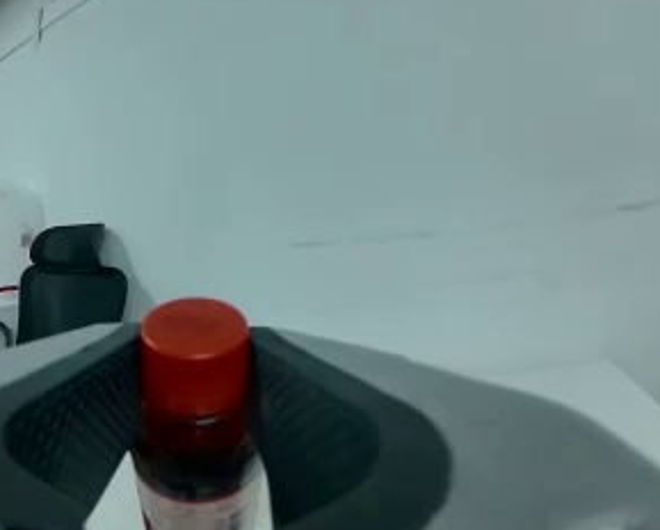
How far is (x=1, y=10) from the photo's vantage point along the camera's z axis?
1032mm

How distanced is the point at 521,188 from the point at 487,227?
109 millimetres

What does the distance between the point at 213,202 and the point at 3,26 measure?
74.23 inches

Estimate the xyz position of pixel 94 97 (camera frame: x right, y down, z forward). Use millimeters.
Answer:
(-841, -587, 952)

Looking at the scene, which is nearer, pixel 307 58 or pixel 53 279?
pixel 307 58

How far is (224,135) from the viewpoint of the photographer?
0.868 m

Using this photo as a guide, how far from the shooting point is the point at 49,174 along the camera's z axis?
3.447 ft

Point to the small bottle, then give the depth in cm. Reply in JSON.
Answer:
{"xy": [202, 451], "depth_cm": 11.4}

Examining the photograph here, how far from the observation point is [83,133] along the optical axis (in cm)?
98.3

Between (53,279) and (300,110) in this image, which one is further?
(53,279)

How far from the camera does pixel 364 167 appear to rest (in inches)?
31.95

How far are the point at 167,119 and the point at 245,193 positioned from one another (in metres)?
0.359

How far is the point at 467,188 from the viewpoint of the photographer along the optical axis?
30.48 inches

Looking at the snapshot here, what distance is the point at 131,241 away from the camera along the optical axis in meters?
0.984

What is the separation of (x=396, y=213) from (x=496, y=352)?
1.241 ft

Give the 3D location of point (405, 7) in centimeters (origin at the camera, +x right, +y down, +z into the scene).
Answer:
(23.1, -59.7, 72.7)

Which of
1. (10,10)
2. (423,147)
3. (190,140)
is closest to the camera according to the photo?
(423,147)

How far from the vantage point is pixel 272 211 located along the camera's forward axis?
0.873 m
